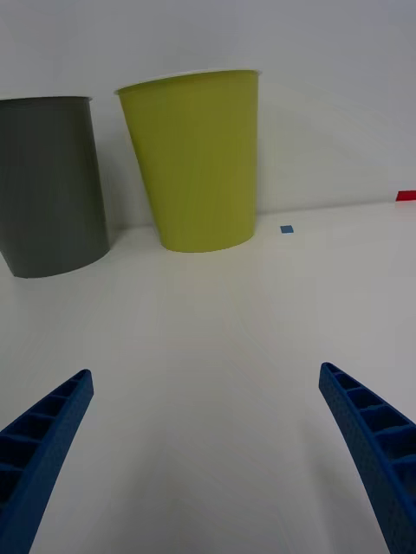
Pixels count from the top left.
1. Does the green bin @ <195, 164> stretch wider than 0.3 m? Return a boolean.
false
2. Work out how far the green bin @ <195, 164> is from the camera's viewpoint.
Somewhere near 44.4 cm.
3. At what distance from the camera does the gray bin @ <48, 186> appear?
It's roughly 44.4 cm from the lens.
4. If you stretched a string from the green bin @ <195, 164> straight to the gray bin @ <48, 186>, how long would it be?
Approximately 19.6 cm.
